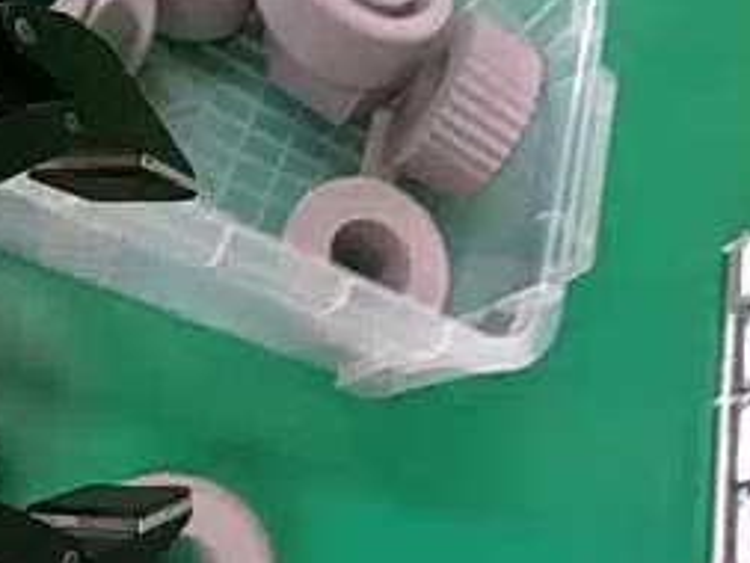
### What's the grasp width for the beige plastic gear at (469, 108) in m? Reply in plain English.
The real width of the beige plastic gear at (469, 108) is roughly 0.103 metres.

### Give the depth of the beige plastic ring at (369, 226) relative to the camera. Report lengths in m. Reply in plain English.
The picture puts the beige plastic ring at (369, 226) at a depth of 0.369 metres.

